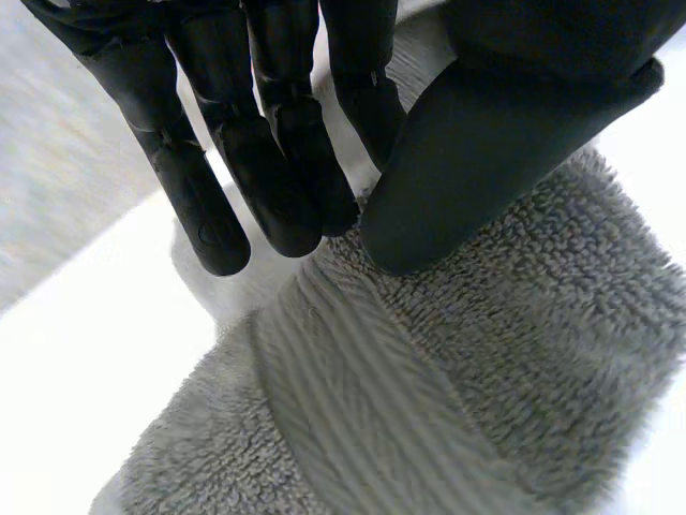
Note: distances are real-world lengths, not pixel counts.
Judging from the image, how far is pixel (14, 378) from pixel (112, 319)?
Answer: 12.5 centimeters
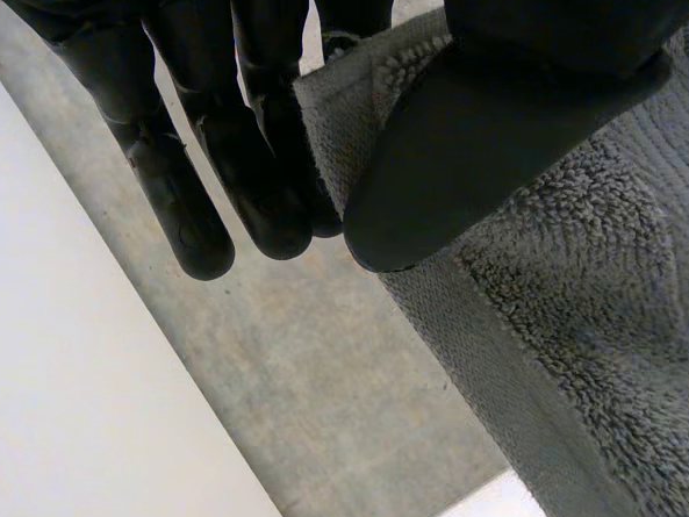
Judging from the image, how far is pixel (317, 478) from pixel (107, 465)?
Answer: 35.1 centimeters
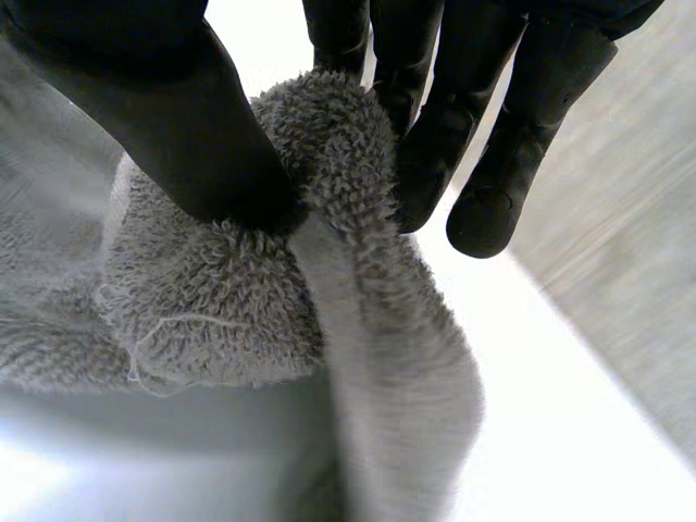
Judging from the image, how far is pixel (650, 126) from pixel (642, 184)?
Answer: 6.8 centimeters
